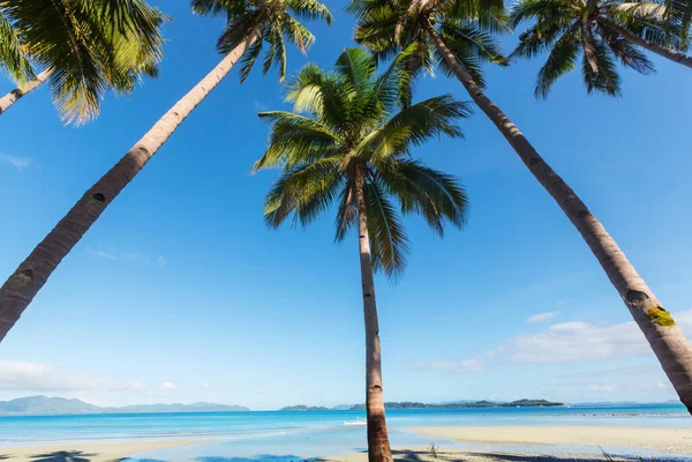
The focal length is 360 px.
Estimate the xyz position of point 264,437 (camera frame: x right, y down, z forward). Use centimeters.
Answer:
(-600, 1519, 2642)

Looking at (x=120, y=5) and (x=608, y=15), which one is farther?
(x=608, y=15)

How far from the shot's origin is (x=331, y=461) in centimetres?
1270

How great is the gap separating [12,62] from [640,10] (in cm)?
1646

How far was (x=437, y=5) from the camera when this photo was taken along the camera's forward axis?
33.4 ft

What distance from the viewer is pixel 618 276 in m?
4.03

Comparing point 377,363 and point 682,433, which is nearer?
point 377,363

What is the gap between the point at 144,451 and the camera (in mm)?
17469

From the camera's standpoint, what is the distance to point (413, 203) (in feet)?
40.1

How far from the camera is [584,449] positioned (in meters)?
14.9

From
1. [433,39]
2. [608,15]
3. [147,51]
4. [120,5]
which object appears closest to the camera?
[120,5]

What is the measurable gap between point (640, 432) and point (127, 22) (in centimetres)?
3195

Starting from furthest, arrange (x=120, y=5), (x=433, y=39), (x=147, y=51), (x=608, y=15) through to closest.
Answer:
(x=608, y=15) > (x=433, y=39) > (x=147, y=51) > (x=120, y=5)

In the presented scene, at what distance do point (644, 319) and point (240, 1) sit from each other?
492 inches

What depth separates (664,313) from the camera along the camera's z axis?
3.55 metres

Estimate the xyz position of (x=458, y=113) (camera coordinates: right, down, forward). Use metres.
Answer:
(2.91, -3.03, 9.27)

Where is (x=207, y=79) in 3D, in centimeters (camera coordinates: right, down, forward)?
(-275, -300, 708)

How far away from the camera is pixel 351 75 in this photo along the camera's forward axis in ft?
35.3

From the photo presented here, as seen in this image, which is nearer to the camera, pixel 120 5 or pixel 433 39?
pixel 120 5

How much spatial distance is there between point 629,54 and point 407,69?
360 inches

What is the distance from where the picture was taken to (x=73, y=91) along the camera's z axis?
7879 mm

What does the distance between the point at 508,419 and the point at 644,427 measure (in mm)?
20136

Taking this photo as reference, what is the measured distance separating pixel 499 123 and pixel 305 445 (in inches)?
784
